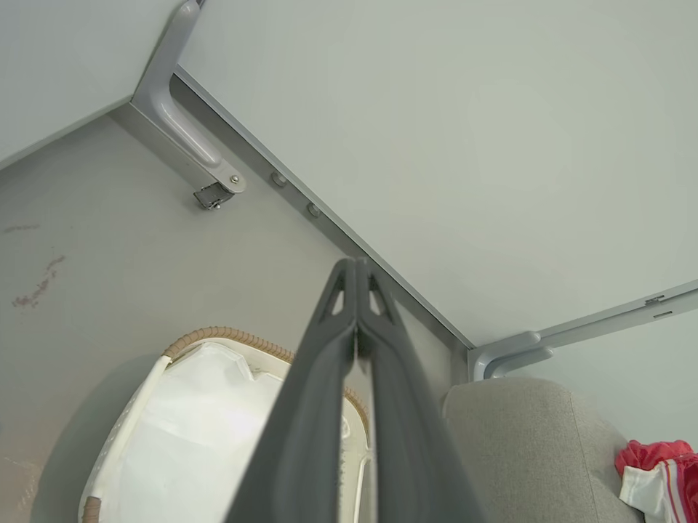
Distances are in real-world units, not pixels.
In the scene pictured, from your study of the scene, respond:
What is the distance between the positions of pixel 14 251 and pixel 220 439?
13.14 inches

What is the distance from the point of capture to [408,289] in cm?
85.0

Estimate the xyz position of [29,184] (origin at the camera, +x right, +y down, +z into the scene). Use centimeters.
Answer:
(-41.7, -10.0, 43.8)

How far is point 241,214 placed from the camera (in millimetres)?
668

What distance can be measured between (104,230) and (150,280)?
0.092m

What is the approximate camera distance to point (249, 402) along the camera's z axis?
456 millimetres

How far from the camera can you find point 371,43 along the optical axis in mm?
510

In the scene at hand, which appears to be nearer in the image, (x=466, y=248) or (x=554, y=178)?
(x=554, y=178)

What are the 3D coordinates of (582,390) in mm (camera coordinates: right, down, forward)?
(643, 356, 971)

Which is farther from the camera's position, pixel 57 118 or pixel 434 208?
pixel 434 208

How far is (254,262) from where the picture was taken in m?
0.642

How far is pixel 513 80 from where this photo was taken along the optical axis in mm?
503

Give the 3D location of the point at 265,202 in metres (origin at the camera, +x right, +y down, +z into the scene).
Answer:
(-0.171, -0.124, 0.726)

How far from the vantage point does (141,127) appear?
58.2cm

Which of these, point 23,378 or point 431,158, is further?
point 431,158

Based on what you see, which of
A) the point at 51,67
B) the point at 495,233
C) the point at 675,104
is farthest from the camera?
the point at 495,233

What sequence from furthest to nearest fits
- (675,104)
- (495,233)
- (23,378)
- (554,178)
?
1. (495,233)
2. (554,178)
3. (675,104)
4. (23,378)

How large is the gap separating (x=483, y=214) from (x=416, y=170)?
158 mm

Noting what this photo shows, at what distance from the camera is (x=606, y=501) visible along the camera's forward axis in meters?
0.456

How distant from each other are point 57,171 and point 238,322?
0.334m

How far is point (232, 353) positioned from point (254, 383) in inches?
2.53

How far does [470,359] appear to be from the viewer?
94.0cm

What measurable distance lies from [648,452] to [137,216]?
82.3 cm
